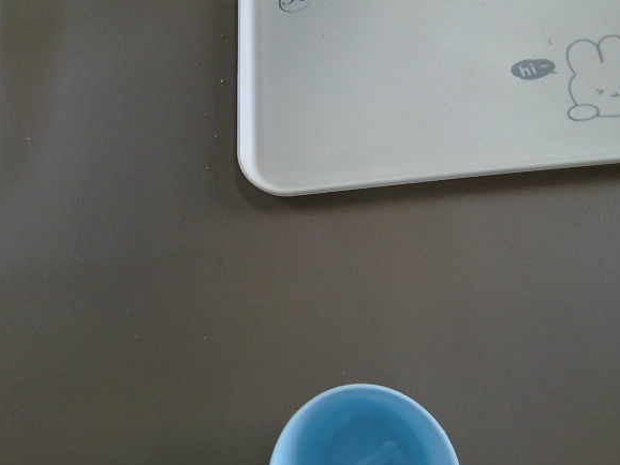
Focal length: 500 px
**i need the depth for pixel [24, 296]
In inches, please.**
13.2

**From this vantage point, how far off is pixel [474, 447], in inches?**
10.6

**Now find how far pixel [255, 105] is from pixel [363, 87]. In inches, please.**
3.1

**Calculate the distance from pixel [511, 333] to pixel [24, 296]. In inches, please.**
12.3

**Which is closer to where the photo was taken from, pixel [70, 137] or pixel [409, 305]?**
pixel [409, 305]

